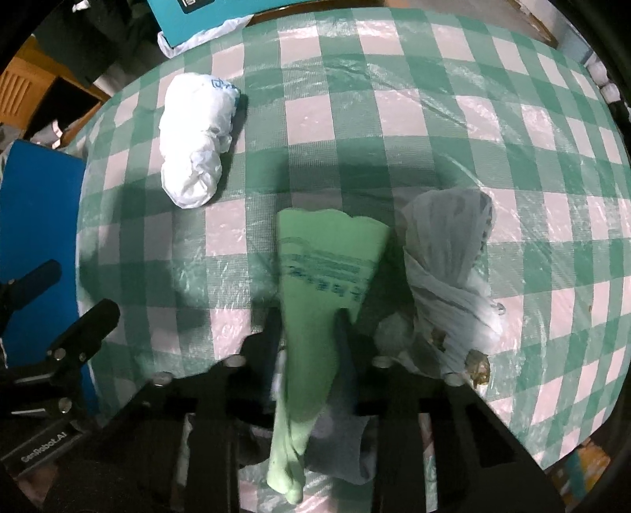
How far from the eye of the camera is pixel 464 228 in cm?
8.1

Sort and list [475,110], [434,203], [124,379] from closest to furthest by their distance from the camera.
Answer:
[434,203], [475,110], [124,379]

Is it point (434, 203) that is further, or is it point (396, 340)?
point (396, 340)

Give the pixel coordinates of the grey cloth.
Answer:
(338, 446)

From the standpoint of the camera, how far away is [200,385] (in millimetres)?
71

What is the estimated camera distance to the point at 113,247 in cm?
16.1

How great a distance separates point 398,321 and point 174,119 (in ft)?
0.585

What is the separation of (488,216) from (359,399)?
0.084m

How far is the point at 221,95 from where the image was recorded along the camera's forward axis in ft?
0.389

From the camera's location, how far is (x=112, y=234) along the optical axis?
162mm

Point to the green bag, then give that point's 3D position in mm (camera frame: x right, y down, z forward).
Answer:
(327,268), at (12, 7, 132)

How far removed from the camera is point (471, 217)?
7.9cm

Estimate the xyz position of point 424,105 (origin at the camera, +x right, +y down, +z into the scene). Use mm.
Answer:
(77, -97, 123)

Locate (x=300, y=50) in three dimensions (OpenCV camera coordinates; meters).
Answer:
(-0.004, -0.151, 0.132)

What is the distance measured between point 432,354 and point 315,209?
0.326ft

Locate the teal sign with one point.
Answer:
(189, 15)

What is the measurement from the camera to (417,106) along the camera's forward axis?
124 mm

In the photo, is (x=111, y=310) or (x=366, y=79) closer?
(x=111, y=310)

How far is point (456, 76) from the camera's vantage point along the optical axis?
11.2 centimetres

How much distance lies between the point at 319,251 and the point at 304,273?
1.5cm
